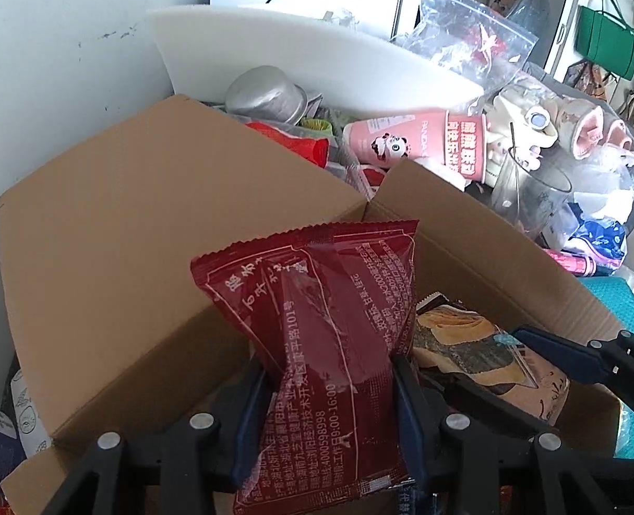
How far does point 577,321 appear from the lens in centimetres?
14.4

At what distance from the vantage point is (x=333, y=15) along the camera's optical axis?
0.39 metres

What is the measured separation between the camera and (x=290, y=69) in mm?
324

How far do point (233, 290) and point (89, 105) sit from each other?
45.8cm

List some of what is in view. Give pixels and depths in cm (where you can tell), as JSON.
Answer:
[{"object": "crinkly transparent plastic bag", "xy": [470, 30]}, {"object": "matt white foam sheet", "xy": [308, 56], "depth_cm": 29.1}, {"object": "cardboard box", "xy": [131, 239], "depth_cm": 16.4}, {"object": "red snack packet", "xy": [324, 343], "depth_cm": 9.5}, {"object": "brushed grey metal cup", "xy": [266, 93], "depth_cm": 31.3}]

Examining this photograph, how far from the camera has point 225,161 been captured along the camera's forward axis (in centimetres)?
21.9

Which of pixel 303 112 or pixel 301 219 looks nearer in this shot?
pixel 301 219

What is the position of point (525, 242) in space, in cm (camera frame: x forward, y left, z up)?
(15.9, -12.2, 1.0)

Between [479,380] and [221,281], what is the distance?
0.364ft

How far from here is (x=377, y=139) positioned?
36.4 cm

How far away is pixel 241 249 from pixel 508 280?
15.5cm

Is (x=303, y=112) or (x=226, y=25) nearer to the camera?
(x=226, y=25)

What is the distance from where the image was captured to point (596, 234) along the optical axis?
0.31m

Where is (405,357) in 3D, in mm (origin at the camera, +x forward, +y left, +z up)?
(105, -31, -35)

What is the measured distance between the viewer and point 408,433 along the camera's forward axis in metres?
0.08

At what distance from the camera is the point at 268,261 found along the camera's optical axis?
10.6 cm

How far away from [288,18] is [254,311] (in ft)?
0.84
